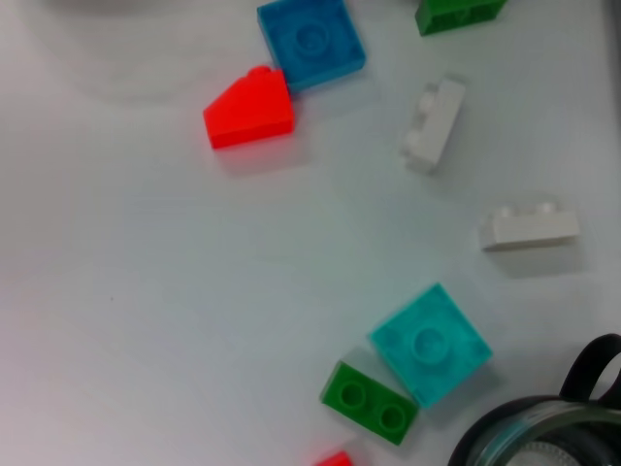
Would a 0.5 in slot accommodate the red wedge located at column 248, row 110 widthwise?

no

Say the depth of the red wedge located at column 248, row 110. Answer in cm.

21.9 cm

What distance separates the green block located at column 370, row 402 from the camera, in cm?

20.7 cm

